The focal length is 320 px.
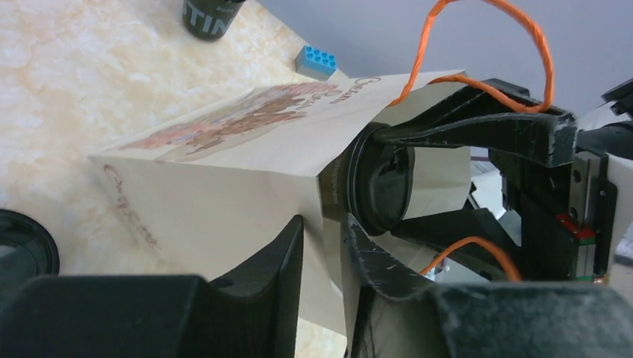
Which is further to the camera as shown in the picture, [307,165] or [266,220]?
[266,220]

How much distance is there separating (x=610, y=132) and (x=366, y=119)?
0.13 meters

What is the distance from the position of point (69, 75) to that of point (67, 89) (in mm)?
19

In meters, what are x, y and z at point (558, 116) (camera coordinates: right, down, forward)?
(0.097, -0.025, 0.130)

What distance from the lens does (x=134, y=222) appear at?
0.32 m

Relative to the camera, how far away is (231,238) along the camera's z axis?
8.08 inches

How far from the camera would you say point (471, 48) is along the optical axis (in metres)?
0.60

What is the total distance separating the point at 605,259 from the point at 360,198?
0.444 feet

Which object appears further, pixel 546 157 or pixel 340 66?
pixel 340 66

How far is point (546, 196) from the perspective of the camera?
0.592 ft

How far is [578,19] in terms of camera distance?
0.52 metres

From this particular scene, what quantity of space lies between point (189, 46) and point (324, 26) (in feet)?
0.97

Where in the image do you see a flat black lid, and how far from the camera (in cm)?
(22, 250), 25.6 cm

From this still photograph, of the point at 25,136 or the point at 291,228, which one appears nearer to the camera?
the point at 291,228

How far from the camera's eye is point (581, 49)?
1.788 feet

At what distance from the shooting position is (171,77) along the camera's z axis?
0.44m

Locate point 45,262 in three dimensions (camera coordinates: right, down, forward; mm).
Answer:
(-227, 68, 262)

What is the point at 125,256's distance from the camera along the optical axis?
0.33m
